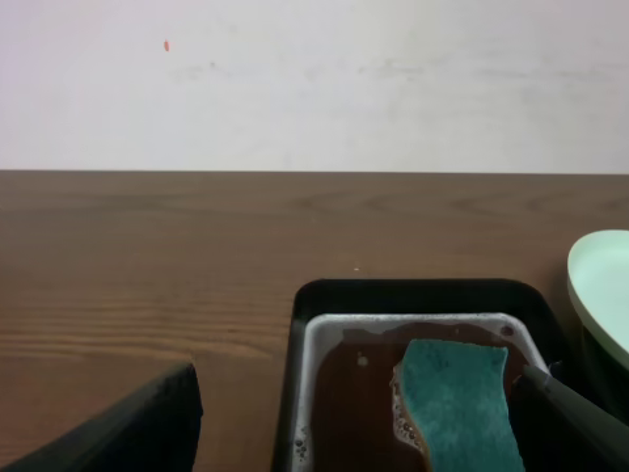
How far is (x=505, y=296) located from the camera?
319mm

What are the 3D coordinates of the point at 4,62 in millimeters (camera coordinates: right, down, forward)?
(-371, -209, 548)

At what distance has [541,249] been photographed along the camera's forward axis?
426 mm

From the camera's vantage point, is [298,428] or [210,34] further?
[210,34]

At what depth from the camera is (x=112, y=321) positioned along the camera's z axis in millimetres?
361

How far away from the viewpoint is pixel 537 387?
0.080 metres

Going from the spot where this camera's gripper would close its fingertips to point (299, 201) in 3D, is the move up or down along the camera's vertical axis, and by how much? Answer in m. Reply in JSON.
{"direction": "up", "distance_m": 0.077}

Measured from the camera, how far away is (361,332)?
0.322 metres

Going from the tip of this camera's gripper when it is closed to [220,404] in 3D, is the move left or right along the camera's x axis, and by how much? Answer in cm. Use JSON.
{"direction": "left", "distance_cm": 7.0}

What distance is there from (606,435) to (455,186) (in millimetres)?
533

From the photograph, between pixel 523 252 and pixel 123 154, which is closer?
pixel 523 252

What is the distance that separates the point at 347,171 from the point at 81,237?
0.331 metres

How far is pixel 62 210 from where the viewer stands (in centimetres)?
52.8

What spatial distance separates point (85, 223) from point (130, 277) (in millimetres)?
135

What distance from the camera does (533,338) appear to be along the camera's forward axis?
0.303m

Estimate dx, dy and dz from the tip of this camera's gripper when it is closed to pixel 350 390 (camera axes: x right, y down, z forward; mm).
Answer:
(16, 68, 185)

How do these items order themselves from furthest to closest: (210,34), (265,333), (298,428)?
1. (210,34)
2. (265,333)
3. (298,428)

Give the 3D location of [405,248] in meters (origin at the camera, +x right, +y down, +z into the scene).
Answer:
(0.095, 0.013, 0.436)

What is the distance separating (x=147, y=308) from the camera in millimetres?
373

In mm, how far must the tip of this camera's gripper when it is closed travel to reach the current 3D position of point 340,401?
192

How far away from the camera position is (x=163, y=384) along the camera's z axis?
0.083 m

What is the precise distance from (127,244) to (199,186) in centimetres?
14.4

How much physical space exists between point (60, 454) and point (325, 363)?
0.249 meters

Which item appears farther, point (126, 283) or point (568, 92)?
point (568, 92)

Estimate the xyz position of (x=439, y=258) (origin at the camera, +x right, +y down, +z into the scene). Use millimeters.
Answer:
(126, 23, 418)

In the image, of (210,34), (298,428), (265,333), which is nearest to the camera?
(298,428)

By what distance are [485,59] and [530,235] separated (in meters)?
0.231
